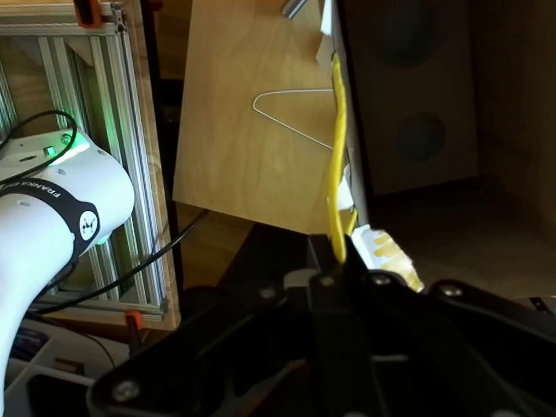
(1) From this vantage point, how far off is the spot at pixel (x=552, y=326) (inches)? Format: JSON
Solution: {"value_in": 4.3}
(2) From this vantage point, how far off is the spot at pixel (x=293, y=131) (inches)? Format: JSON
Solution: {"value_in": 26.2}
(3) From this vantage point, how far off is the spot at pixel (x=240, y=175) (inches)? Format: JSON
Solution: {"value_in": 28.0}
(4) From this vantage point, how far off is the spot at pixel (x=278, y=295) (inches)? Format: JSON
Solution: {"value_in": 4.7}
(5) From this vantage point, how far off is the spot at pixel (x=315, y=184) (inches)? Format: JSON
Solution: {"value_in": 27.6}
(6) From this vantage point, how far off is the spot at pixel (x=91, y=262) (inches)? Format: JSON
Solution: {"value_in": 27.8}
